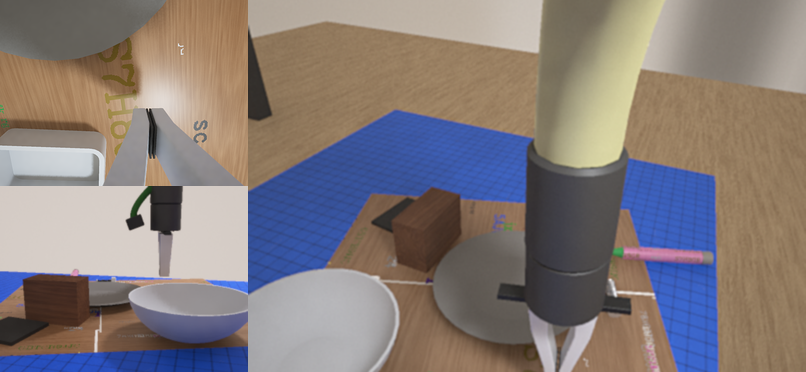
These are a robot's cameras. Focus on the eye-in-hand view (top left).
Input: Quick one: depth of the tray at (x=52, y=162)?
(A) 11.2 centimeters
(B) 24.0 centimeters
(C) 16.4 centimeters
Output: (C) 16.4 centimeters
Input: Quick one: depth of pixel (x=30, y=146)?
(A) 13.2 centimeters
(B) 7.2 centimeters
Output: (A) 13.2 centimeters
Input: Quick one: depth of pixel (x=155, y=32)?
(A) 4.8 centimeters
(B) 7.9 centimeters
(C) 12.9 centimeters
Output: (C) 12.9 centimeters
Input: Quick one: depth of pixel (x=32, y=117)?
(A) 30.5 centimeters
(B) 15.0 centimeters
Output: (B) 15.0 centimeters
